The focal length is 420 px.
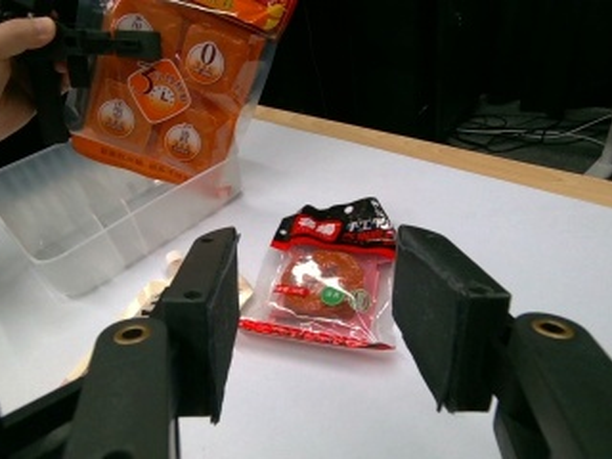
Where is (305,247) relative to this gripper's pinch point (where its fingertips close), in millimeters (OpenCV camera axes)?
(-4, 8, 225)

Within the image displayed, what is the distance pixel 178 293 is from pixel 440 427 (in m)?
0.21

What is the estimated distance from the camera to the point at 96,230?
1.479ft

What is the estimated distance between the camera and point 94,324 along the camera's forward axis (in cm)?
33.4

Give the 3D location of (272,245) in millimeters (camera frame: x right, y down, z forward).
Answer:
(-29, 14, 353)

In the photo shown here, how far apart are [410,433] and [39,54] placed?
404 mm

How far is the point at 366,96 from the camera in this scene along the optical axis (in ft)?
5.72

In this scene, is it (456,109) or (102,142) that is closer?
(102,142)

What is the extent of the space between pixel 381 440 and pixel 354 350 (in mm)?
61

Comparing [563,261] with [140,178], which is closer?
[563,261]

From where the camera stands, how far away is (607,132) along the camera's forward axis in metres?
1.76

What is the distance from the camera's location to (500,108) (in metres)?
2.08

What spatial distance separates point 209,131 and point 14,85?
18.3 cm

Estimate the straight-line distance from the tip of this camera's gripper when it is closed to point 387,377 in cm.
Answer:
17.6

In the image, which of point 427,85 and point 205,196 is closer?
point 205,196

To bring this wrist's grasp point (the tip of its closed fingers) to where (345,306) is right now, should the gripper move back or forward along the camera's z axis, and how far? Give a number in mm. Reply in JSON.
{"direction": "forward", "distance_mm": 175}

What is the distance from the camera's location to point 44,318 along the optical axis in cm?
34.9

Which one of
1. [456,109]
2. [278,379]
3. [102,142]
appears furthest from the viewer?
[456,109]

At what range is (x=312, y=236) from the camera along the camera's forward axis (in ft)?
1.15

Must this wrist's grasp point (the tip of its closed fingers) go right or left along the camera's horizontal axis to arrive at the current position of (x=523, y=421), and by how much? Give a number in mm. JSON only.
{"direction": "right", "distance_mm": 32}

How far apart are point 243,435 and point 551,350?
0.716 feet

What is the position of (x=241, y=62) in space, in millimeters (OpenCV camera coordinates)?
(-61, -158, 388)

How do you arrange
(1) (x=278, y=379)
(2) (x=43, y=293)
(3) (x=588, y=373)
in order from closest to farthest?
(3) (x=588, y=373), (1) (x=278, y=379), (2) (x=43, y=293)

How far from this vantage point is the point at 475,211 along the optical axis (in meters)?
0.38

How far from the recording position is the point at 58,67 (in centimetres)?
36.4

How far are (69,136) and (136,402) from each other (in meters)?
0.45

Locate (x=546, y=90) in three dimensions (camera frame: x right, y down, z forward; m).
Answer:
(1.076, -0.624, 1.919)
